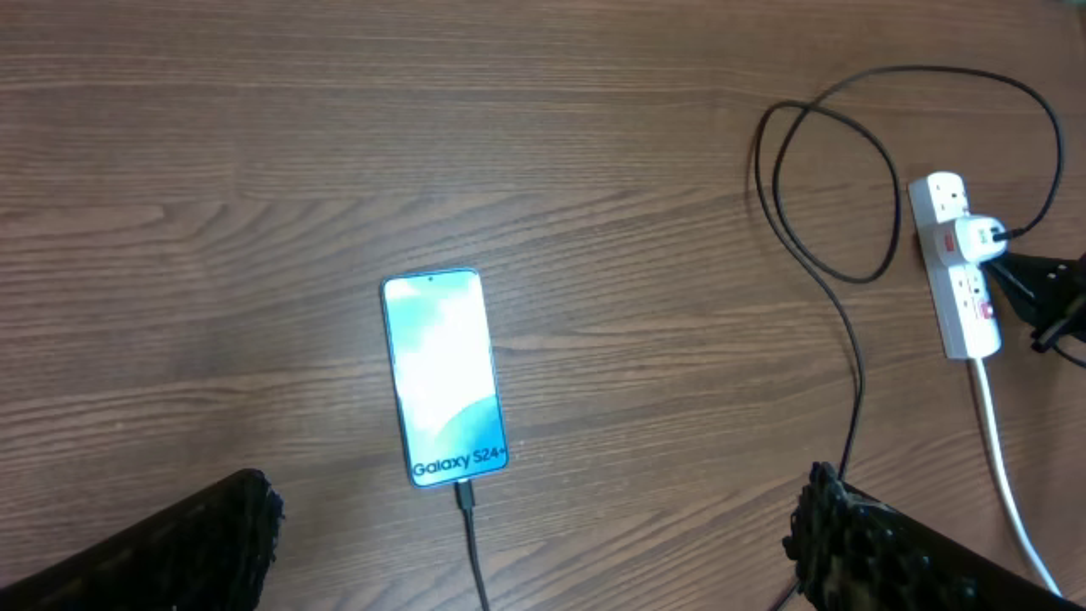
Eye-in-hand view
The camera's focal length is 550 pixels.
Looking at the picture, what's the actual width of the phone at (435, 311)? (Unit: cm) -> I'd put it at 7.6cm.
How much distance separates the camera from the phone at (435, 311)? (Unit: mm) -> I'd say 423mm.
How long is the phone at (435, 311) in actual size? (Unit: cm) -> 15.8cm or so.
